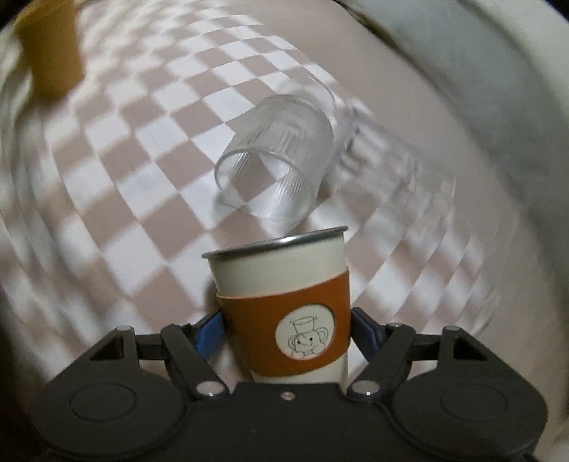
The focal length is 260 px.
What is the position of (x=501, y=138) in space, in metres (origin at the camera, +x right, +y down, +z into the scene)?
(0.638, -0.325, 0.557)

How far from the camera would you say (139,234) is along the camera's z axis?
0.173 metres

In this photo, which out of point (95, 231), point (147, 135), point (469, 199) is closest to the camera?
point (95, 231)

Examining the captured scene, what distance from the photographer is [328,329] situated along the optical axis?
0.113 meters

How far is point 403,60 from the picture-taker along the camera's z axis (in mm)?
589

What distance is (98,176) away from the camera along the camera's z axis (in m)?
0.171

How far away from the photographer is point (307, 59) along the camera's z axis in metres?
0.299

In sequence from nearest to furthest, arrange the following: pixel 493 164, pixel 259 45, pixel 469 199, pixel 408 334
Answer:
pixel 408 334
pixel 259 45
pixel 469 199
pixel 493 164

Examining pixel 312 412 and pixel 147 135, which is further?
pixel 147 135

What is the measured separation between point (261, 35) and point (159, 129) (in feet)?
0.755

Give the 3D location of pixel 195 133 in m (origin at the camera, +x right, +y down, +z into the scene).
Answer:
(-0.086, -0.102, 0.212)

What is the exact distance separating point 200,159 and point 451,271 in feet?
0.947

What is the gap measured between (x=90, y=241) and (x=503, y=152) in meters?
0.943

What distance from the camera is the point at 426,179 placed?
0.637 feet

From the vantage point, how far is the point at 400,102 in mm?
491

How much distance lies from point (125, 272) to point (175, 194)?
72 millimetres

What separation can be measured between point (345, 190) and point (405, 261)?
3.63 inches

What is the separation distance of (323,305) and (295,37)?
57.6cm

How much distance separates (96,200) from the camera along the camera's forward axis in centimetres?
16.6

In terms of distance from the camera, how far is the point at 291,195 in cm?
21.4

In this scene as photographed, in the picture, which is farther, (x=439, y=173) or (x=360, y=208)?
(x=360, y=208)

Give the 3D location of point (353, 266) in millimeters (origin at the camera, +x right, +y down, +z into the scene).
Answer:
(54, 17, 224)
